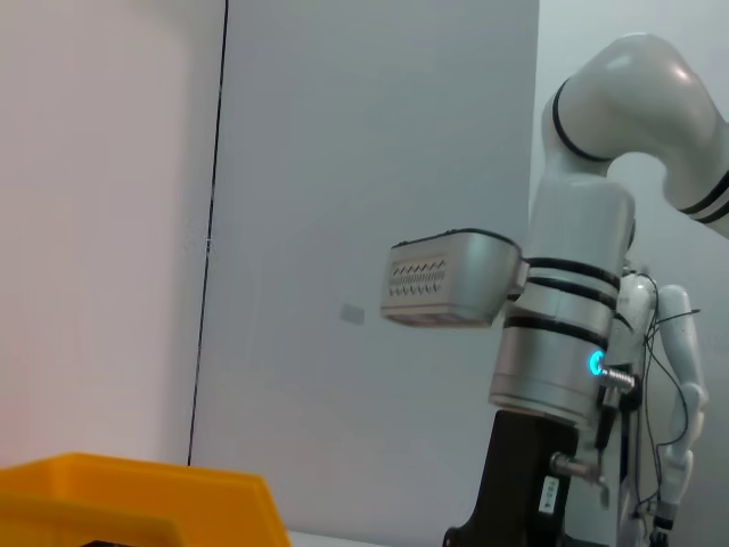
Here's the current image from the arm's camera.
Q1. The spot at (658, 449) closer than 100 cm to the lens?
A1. nope

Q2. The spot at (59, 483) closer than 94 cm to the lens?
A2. yep

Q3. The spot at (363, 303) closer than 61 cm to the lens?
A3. nope

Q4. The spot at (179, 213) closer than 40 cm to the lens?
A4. nope

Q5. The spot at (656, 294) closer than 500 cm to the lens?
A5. yep

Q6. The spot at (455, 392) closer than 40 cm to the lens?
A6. nope

